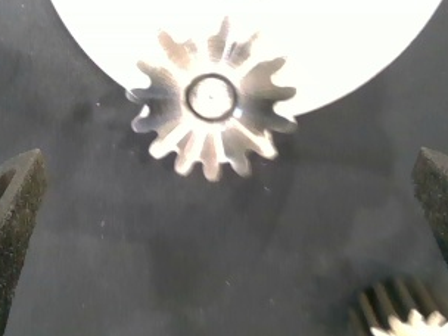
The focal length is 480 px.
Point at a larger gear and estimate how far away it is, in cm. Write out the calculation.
Pixel: (212, 96)
Endpoints: (177, 153), (256, 37)
Size in pixels = sqrt((256 - 177)^2 + (153 - 37)^2) = 140 px
Actual size: about 3.9 cm
Distance from the camera = focal length * actual size / size in pixels = 480 * 3.9 / 140 = 13.4 cm
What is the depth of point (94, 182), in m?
0.196
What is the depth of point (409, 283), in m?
0.202
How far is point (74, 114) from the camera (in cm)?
18.6
